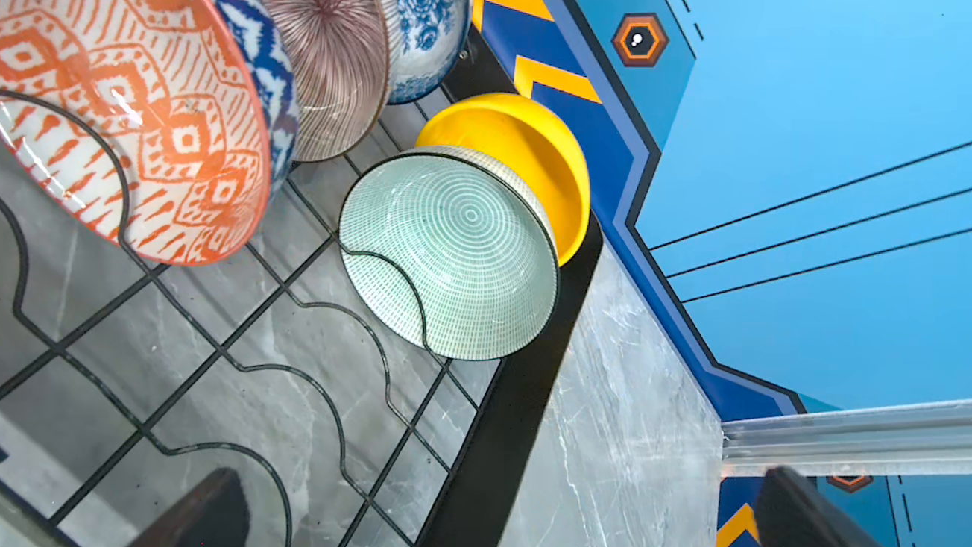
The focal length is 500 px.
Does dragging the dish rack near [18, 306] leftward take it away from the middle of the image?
Yes.

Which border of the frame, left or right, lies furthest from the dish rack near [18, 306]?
Right.

